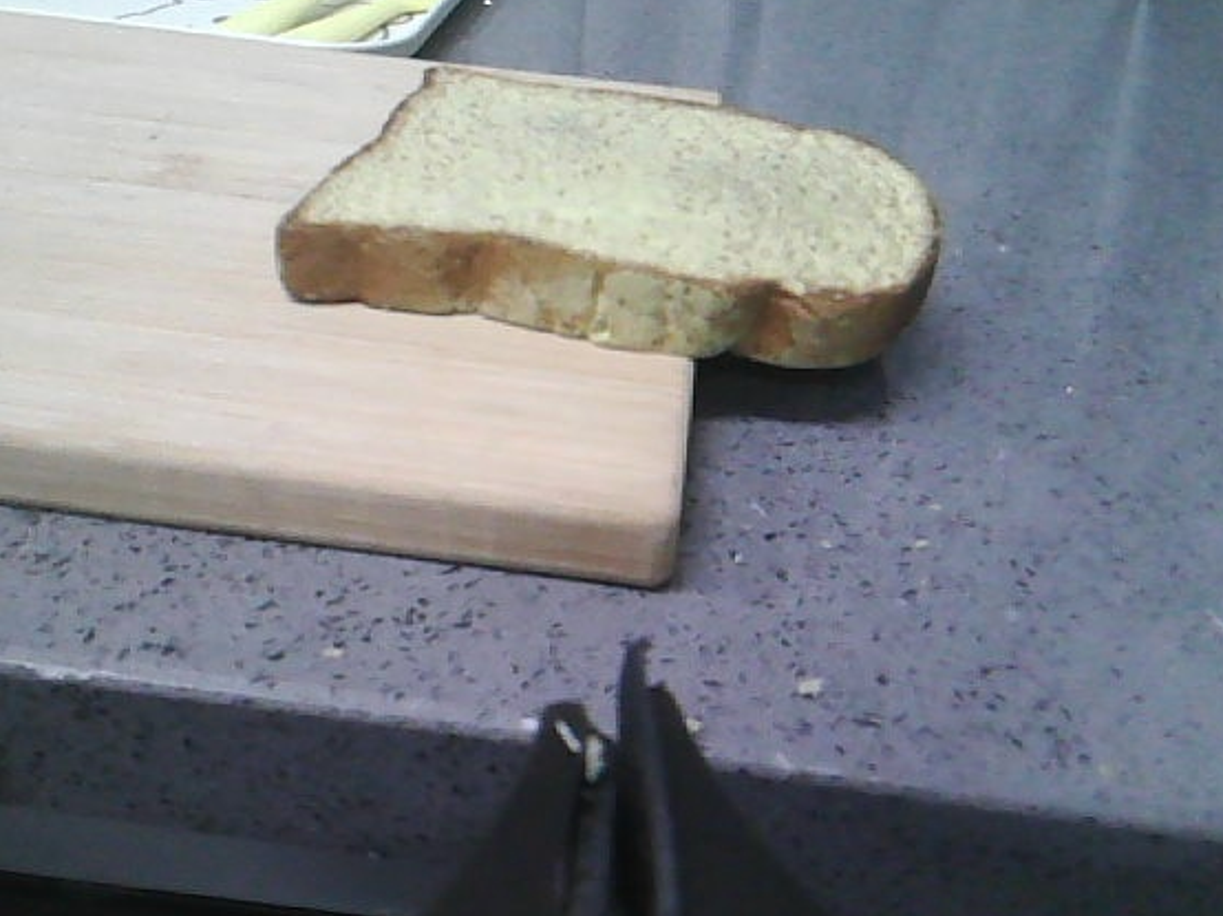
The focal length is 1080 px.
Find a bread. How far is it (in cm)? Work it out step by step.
Location: (632, 232)
Endpoints: (329, 174), (934, 264)
Apparent span = √((934 - 329)² + (264 - 174)²) = 612 px
Real span ≈ 14.1 cm
Distance = focal length × real span / apparent span = 1080 × 14.1 / 612 = 24.9 cm
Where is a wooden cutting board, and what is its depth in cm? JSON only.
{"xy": [226, 336], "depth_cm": 23.0}
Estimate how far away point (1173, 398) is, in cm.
26.9
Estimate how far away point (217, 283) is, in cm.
24.8
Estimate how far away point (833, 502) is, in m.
0.23
